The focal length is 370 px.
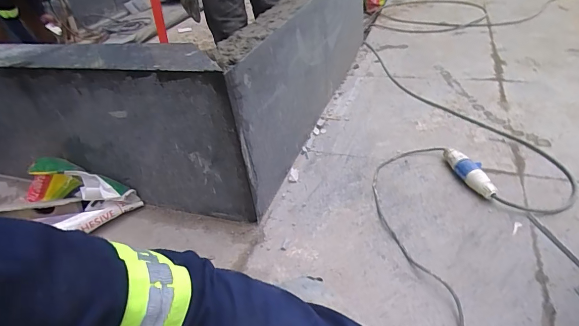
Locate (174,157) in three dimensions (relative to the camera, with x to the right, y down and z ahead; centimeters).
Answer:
(-27.9, -1.2, 87.9)

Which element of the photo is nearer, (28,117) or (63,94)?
(63,94)

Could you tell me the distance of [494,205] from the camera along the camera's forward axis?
0.89 m

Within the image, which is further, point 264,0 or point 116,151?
point 264,0

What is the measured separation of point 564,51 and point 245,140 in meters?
1.62

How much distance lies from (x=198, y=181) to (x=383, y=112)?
73.3 centimetres

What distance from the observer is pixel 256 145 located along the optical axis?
2.769ft

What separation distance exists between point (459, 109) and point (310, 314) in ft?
3.91

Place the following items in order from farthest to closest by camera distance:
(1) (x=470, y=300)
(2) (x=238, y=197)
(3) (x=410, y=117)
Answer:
(3) (x=410, y=117)
(2) (x=238, y=197)
(1) (x=470, y=300)

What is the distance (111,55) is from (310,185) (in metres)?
0.62

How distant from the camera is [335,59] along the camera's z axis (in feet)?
4.62

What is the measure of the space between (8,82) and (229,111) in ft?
2.22

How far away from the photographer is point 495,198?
90.5 centimetres

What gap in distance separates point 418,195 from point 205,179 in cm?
54.7

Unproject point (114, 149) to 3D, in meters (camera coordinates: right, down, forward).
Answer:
(-0.458, -0.036, 0.952)

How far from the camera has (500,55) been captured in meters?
1.62

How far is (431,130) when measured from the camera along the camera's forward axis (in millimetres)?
1207

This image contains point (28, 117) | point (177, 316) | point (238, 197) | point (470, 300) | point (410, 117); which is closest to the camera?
point (177, 316)

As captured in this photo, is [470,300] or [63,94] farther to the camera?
[63,94]

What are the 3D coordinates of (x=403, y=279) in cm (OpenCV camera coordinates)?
(23.3, 23.7, 75.1)

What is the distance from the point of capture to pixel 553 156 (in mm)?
1030

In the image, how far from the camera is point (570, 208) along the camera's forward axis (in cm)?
86.7

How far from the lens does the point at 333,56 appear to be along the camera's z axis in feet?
4.54
